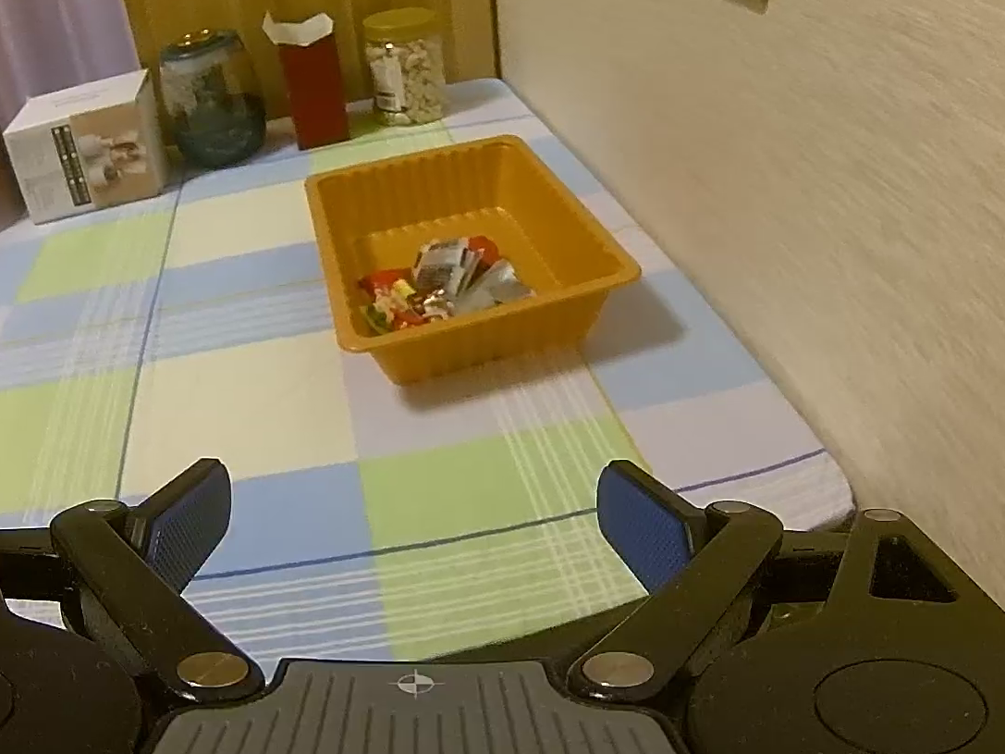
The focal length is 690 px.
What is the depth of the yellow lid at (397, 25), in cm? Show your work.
Physical span ≈ 9.0 cm
Edge pixels: (363, 29), (436, 21)
Span in pixels = √((436 - 363)² + (29 - 21)²) = 73 px
Distance from the camera = focal length · physical span / span in pixels = 690 · 9.0 / 73 = 85.1 cm
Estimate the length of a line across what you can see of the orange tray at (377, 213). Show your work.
Physical span ≈ 21.3 cm
Edge pixels: (326, 286), (602, 226)
Span in pixels = √((602 - 326)² + (286 - 226)²) = 282 px
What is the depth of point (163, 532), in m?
0.098
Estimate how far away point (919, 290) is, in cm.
28.8
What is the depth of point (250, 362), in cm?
53.8
